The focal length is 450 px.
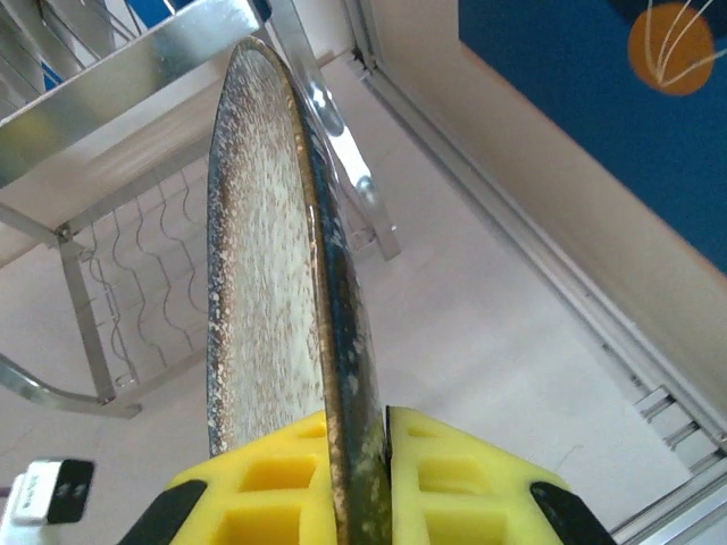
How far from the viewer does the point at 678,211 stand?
35.4cm

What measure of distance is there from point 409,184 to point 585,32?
286 mm

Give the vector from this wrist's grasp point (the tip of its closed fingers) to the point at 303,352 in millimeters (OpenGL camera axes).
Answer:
(-22, 5, -66)

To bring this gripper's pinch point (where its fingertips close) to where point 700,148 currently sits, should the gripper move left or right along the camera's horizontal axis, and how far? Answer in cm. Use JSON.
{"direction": "right", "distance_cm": 23.1}

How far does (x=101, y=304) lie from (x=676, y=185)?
2.130 feet

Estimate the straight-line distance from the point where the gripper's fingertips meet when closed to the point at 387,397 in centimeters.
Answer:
41.3

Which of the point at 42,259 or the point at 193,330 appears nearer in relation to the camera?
the point at 193,330

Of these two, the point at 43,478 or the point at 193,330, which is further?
the point at 193,330

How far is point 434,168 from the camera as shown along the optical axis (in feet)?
1.952

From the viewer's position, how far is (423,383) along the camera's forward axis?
49.2 centimetres

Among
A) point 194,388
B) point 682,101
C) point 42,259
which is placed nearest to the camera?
point 682,101

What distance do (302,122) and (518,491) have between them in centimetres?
7.6

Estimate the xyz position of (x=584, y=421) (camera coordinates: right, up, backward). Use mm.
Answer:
(224, -150, -444)

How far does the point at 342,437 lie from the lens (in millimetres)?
63

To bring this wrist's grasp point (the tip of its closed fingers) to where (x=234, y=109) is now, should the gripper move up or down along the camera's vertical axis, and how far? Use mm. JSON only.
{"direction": "up", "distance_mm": 103}

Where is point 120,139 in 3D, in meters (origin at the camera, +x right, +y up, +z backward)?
(-0.353, 0.196, -0.651)

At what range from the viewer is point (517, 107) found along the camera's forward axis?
47.2 centimetres

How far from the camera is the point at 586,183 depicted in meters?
0.441

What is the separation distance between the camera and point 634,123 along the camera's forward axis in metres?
0.342

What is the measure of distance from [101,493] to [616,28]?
686mm

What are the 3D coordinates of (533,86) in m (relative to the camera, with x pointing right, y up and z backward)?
(0.166, 0.180, -0.429)

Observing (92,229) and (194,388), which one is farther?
(92,229)

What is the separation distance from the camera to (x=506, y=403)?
466 mm

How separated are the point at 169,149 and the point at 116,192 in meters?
0.111

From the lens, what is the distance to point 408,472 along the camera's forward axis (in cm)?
6.6

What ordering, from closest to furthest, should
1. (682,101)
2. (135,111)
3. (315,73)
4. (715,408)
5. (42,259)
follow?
(682,101) < (315,73) < (715,408) < (135,111) < (42,259)

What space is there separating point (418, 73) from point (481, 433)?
0.496m
